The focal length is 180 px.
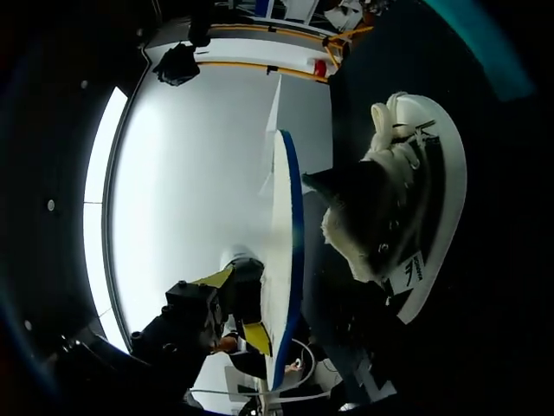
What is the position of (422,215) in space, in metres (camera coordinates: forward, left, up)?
(0.108, -0.112, -0.008)

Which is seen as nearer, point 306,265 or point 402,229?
point 402,229

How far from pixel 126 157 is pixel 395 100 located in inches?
87.70

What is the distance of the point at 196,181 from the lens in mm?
1534

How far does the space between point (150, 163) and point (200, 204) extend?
714 millimetres

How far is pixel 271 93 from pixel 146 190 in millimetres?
1569

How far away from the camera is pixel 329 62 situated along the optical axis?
1610 millimetres

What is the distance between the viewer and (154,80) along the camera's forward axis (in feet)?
4.75

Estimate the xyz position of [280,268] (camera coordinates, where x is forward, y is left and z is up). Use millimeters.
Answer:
(97, -2, -35)

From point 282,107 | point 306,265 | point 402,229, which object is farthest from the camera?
point 306,265

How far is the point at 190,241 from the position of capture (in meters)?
1.52

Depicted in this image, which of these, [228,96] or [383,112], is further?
[228,96]

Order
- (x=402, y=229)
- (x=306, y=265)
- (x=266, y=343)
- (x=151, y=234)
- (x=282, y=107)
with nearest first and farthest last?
(x=402, y=229) < (x=266, y=343) < (x=282, y=107) < (x=306, y=265) < (x=151, y=234)

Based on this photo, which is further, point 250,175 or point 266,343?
point 250,175

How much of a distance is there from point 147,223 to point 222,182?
0.89m

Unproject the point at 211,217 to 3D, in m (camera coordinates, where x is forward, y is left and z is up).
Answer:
(1.558, 0.589, -0.104)

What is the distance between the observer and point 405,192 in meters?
0.11

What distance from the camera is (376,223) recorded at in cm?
11.0

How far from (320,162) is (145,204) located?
1762mm

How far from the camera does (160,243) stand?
148.5cm

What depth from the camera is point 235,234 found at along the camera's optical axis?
1.59m

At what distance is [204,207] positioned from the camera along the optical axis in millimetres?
1549

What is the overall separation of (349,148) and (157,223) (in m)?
1.76
